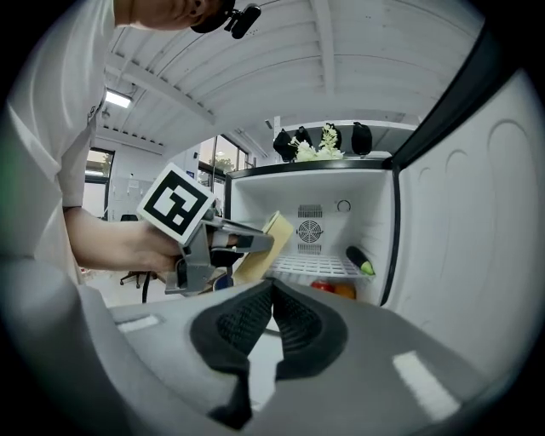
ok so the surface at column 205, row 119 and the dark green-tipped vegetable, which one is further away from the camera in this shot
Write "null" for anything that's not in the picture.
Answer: Looks like the surface at column 205, row 119.
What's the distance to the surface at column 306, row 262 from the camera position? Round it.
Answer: About 38 cm from the camera.
